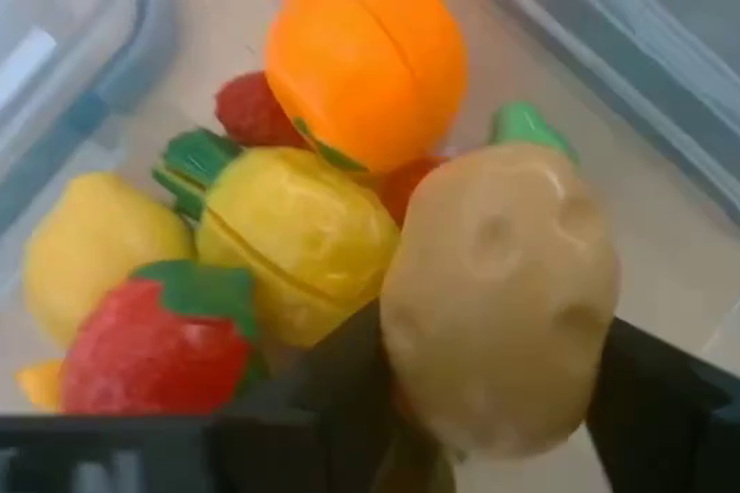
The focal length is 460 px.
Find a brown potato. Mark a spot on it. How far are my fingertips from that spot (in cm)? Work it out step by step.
Where the fingertips would meet: at (478, 327), depth: about 10.9 cm
Brown potato: at (497, 285), depth: about 7.6 cm
Forward = object depth - fingertip depth = 7.6 - 10.9 = -3.3 cm
Right of the fingertips: about 0.0 cm
Down from the fingertips: about -1.3 cm
Distance = sqrt(forward^2 + right^2 + down^2) = sqrt((-3.3)^2 + 0.0^2 + (-1.3)^2) = 3.5 cm
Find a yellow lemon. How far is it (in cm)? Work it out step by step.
Pixel: (92, 252)
Edges: (24, 295), (155, 201)
Size in pixels = sqrt((155 - 24)^2 + (295 - 201)^2) = 161 px
Actual size: about 4.0 cm
Distance from the camera = focal length * actual size / size in pixels = 460 * 4.0 / 161 = 11.4 cm
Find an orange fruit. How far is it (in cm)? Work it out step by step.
Pixel: (366, 70)
Edges: (270, 87), (467, 87)
Size in pixels = 467 - 270 = 197 px
Actual size: about 5.1 cm
Distance from the camera = focal length * actual size / size in pixels = 460 * 5.1 / 197 = 11.9 cm
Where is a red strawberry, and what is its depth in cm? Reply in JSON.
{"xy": [157, 355], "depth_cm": 8.6}
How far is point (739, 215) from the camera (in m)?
0.164
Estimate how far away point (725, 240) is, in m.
0.162
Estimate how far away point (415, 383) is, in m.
0.083
